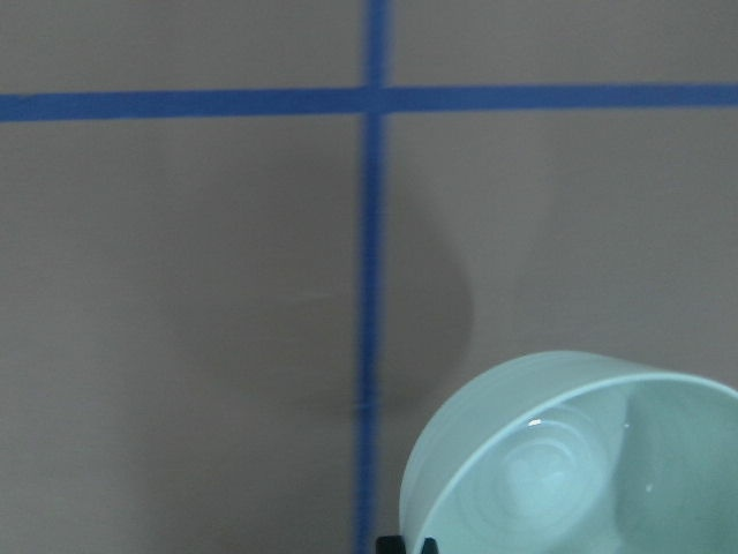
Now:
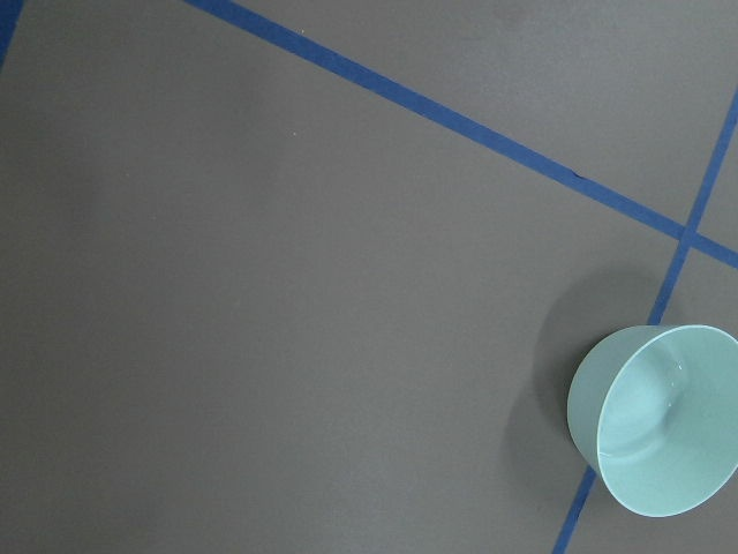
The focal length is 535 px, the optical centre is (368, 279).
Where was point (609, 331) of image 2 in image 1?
out of view
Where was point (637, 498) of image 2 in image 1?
out of view
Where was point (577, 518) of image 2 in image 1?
out of view
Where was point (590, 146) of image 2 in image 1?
out of view
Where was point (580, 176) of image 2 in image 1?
out of view
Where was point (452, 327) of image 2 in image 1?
out of view
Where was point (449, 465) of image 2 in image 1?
out of view
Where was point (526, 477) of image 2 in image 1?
out of view
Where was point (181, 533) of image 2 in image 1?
out of view
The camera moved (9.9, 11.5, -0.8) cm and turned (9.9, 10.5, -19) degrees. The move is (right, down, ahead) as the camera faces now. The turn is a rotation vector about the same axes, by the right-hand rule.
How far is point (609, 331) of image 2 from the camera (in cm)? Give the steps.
In image 1: out of view, so can't triangulate
Depth by eye ≈ 34.6 cm
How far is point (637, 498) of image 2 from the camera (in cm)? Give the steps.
In image 1: out of view, so can't triangulate
Depth by eye ≈ 32.8 cm
